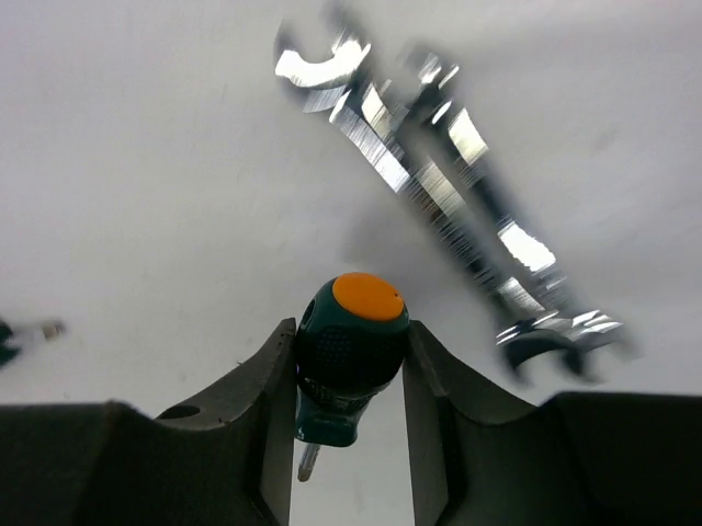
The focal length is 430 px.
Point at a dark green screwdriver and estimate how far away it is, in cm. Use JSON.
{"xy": [349, 350], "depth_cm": 11.9}
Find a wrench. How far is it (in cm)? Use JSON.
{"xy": [538, 329], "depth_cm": 19.0}
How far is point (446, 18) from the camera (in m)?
0.156
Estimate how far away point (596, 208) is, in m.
0.168
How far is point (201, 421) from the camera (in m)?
0.068
